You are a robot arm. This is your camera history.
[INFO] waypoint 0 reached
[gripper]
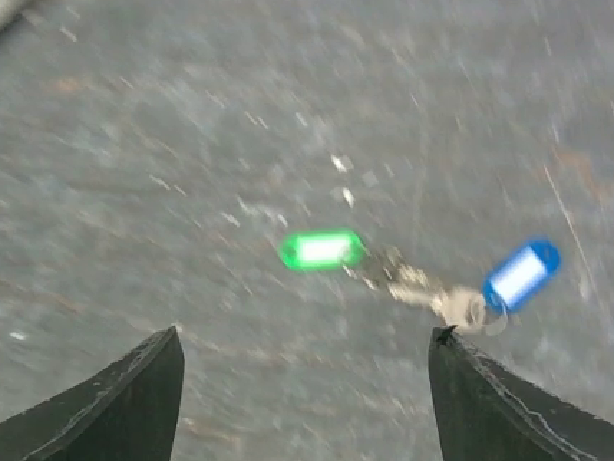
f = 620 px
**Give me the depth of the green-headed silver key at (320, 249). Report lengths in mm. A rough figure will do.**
about 363 mm

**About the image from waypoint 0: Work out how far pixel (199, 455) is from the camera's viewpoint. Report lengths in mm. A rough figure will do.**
about 321 mm

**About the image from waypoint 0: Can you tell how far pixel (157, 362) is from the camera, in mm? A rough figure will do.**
about 122 mm

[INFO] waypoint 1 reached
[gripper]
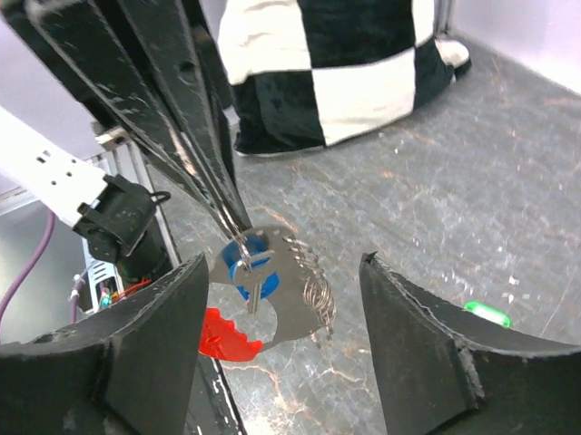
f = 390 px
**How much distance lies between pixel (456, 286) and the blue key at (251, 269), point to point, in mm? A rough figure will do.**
about 357 mm

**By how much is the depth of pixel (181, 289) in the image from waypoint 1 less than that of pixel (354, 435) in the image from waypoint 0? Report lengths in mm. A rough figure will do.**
199 mm

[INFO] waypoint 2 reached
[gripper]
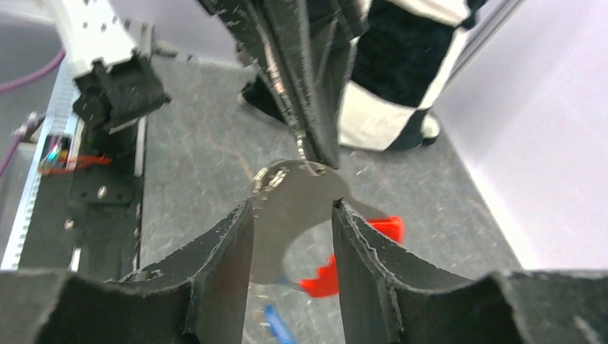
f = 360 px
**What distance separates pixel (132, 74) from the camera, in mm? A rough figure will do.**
about 404 mm

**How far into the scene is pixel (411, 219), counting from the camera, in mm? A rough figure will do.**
about 668 mm

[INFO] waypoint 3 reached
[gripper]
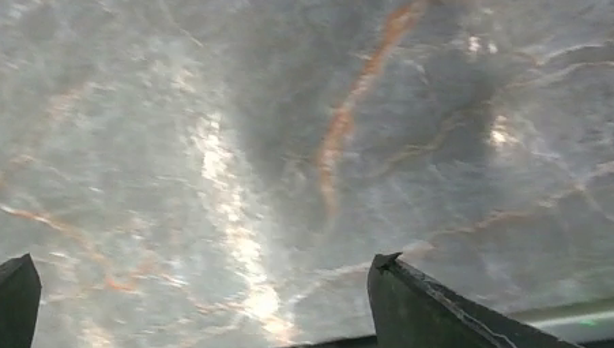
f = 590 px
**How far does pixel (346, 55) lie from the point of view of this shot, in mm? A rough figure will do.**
about 207 mm

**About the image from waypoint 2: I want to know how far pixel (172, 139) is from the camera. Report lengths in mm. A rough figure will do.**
about 550 mm

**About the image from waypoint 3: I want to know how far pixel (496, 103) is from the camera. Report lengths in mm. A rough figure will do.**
about 204 mm

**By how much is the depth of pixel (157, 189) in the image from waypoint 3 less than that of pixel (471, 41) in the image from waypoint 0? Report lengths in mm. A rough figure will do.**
190 mm

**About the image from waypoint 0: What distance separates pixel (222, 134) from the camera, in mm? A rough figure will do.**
about 425 mm

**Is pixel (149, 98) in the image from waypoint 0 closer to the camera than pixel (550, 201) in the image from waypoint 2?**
yes

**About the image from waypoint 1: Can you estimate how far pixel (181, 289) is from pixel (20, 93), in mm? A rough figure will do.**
about 694 mm

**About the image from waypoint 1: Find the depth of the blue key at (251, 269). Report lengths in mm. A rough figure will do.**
about 193 mm

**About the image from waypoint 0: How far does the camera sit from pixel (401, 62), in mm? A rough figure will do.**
about 425 mm

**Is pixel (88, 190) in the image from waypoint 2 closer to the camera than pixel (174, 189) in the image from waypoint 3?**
no

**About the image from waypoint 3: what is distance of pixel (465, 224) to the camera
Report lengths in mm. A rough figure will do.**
about 215 mm

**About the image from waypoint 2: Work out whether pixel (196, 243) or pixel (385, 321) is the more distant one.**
pixel (196, 243)

